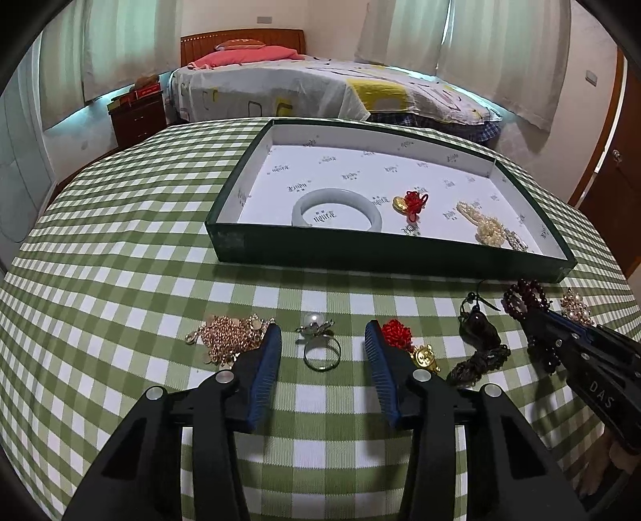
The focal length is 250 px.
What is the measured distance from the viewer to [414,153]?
28.9 cm

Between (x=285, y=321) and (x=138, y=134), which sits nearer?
(x=285, y=321)

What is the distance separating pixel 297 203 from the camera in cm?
18.7

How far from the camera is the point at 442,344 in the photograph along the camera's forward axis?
13.1 centimetres

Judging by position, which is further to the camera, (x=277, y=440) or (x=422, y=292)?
(x=422, y=292)

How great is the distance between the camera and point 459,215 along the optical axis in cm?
21.8

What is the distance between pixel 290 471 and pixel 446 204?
257 mm

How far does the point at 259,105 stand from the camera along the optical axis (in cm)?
66.2

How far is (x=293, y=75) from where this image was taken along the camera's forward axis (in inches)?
20.06

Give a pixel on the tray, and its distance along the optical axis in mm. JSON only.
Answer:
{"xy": [384, 249], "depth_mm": 143}

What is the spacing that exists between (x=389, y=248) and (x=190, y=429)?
5.87 inches

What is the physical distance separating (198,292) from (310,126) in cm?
24.0

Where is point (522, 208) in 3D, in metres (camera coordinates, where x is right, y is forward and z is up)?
(0.257, 0.233, 0.077)

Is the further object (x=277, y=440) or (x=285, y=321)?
(x=285, y=321)

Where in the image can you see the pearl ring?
(320, 348)

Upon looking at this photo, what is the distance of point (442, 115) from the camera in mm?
697

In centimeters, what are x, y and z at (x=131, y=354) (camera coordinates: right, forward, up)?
(-11.5, 10.7, -5.2)

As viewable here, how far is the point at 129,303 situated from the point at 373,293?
0.165 metres

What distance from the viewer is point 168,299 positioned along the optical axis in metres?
0.135
